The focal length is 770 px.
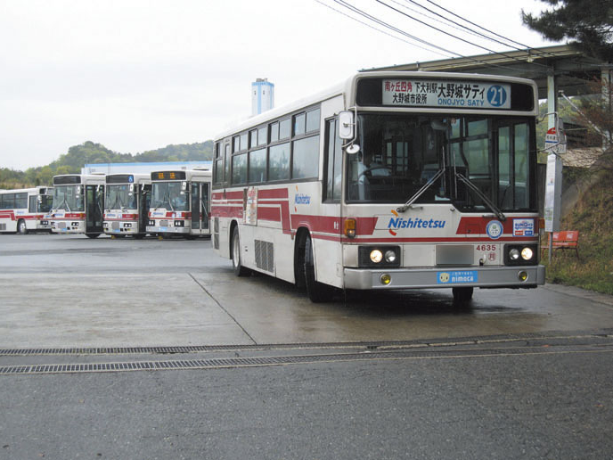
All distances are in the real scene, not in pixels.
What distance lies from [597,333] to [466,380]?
3.12 m

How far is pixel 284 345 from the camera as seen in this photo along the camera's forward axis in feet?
26.0

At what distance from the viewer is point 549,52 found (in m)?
34.4

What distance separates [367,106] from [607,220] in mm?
11620

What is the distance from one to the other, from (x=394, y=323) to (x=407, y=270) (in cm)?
68

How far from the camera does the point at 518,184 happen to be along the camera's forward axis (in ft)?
32.8

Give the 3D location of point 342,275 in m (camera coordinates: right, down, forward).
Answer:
(0.45, 0.56, 9.59)

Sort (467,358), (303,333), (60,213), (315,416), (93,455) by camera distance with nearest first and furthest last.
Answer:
(93,455) < (315,416) < (467,358) < (303,333) < (60,213)

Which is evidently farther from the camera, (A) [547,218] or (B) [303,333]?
(A) [547,218]

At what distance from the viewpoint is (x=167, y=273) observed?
15866mm

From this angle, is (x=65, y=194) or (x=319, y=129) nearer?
(x=319, y=129)

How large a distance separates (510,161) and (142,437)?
6.72 m

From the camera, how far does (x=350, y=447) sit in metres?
4.48

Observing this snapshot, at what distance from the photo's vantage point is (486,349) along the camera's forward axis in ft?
25.4

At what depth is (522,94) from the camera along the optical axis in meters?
10.1

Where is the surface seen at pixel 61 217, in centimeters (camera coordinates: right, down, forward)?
(-1205, -63, 3762)

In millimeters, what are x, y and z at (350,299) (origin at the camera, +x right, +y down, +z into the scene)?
(673, 1068, 11704)

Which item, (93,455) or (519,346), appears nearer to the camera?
(93,455)

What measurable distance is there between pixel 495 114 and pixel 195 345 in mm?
4940

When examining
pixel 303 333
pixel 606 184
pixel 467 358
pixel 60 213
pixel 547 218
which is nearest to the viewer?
pixel 467 358

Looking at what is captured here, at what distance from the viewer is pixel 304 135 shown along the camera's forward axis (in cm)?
1127

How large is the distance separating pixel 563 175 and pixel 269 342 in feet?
57.1

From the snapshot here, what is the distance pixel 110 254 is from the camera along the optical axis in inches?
878
